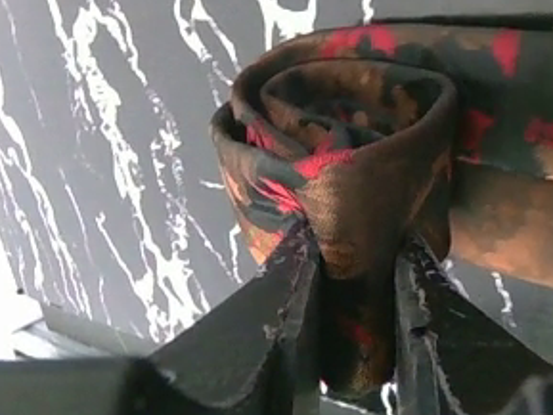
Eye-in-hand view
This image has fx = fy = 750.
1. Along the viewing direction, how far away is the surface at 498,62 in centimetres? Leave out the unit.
14.5
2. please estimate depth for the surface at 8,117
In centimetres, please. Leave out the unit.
44.3
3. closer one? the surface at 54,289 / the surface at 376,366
surface at 376,366
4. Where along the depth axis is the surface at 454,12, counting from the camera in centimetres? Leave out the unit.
16.5
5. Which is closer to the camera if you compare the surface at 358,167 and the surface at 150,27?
surface at 358,167
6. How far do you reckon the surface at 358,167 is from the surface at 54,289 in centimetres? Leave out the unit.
39.7
